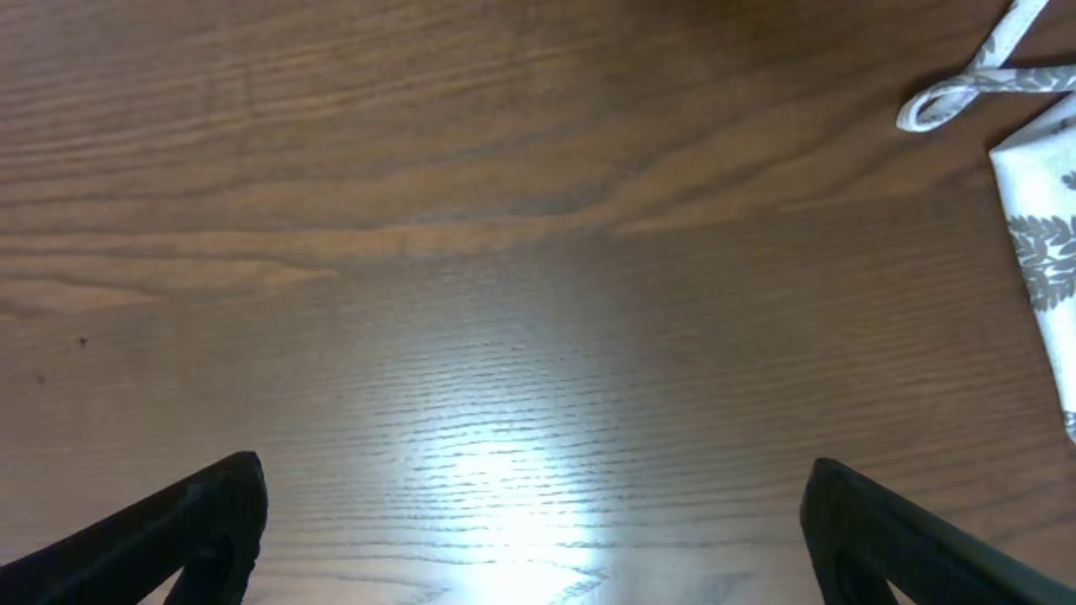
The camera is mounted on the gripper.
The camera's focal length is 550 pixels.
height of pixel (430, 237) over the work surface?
0 mm
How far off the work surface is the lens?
262 mm
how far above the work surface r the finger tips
175 mm
